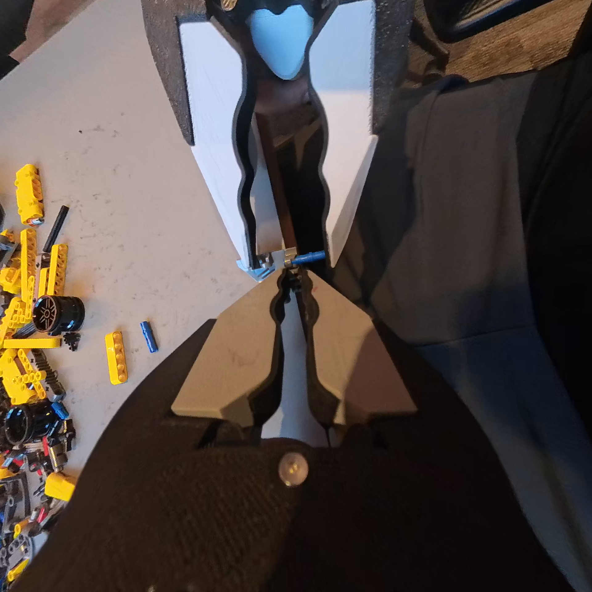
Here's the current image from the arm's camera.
Query: In this image, which is closer: the spot at pixel (x=404, y=152) or the spot at pixel (x=322, y=440)?
Result: The spot at pixel (x=322, y=440).
Query: Please determine how far apart the spot at pixel (x=440, y=157) and the spot at pixel (x=404, y=152) are.
Result: approx 2.9 centimetres
Query: Between the spot at pixel (x=246, y=299) and the spot at pixel (x=180, y=263), which is nearer the lens?
Result: The spot at pixel (x=246, y=299) is nearer the lens.
